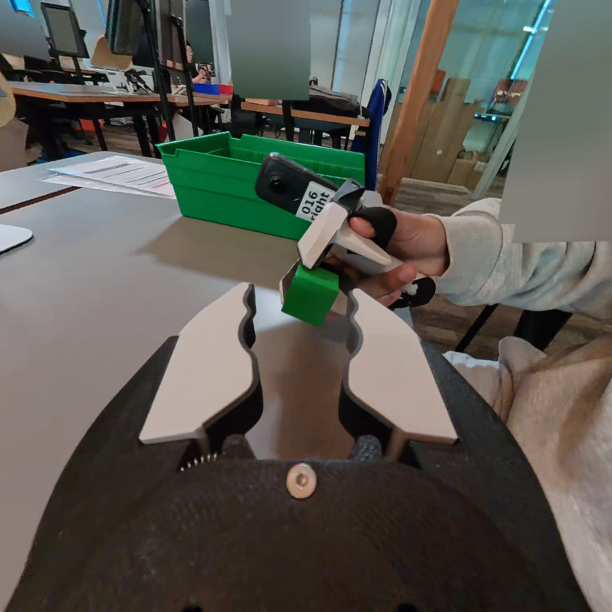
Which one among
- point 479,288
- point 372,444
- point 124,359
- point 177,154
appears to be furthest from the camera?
point 177,154

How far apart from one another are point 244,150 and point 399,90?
595.7 centimetres

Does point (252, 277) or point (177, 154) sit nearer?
point (252, 277)

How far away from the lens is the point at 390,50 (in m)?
4.85

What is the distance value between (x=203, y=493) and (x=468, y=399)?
6.8 centimetres

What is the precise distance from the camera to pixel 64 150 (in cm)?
233.1

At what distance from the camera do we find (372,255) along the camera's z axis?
0.17 metres

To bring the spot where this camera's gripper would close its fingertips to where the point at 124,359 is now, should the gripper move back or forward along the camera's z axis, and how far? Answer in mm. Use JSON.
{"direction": "forward", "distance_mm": 64}

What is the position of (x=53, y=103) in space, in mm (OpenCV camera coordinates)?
(-1746, -1402, 1777)

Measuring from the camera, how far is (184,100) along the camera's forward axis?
8.855 feet

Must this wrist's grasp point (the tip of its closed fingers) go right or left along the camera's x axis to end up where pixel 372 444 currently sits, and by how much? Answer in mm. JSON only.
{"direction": "right", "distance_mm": 17}

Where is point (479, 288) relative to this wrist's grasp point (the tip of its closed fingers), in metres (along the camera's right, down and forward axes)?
(0.193, -0.010, 0.138)

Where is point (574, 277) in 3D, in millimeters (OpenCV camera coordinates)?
(285, -31, 272)

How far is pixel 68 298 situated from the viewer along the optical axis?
0.26 m

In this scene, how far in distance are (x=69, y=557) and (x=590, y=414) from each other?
315 mm

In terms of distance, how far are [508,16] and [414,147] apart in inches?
99.07

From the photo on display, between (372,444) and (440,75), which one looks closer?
(372,444)

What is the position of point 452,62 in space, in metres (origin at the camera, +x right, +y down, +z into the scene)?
(2.420, -4.025, 4.252)

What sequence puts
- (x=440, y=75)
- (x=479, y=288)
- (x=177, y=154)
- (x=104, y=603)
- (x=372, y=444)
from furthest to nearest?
(x=440, y=75)
(x=177, y=154)
(x=479, y=288)
(x=372, y=444)
(x=104, y=603)

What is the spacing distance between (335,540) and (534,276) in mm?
345

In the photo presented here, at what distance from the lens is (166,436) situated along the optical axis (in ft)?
0.20

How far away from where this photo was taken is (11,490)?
139mm

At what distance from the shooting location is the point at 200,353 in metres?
0.09

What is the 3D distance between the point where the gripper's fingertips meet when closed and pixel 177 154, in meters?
0.34

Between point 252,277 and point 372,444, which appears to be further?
point 252,277

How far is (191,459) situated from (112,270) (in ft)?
1.05

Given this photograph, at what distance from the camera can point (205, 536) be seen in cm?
4.3
